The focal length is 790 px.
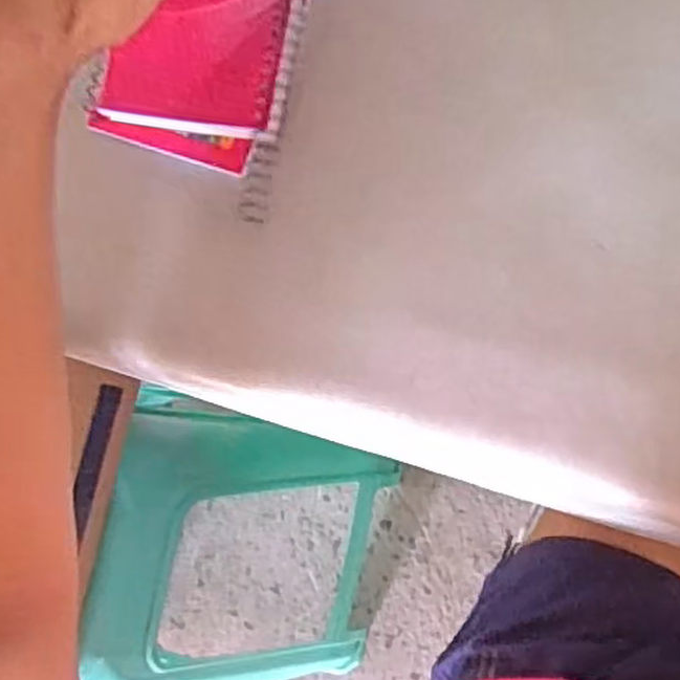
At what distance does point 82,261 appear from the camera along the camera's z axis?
0.386 m

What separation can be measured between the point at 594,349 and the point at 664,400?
1.37 inches

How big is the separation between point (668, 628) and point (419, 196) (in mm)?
281

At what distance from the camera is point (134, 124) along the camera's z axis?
384mm

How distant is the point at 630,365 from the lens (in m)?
0.302

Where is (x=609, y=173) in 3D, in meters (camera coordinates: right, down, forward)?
(0.110, -0.066, 0.317)

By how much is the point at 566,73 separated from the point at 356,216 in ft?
0.343

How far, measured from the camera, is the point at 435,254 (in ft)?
1.100

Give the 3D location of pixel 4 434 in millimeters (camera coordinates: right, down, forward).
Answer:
(-115, 36, 302)

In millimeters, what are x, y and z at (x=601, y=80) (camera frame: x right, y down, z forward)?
(109, -104, 325)

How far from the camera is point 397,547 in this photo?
110.7cm

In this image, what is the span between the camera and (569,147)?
32.5 centimetres

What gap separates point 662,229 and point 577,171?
0.139ft

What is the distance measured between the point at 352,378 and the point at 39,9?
0.163 meters

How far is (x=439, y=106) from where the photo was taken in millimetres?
348

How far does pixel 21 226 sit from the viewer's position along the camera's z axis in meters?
0.298

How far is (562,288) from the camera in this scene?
316 millimetres

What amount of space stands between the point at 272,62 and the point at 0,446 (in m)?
0.193
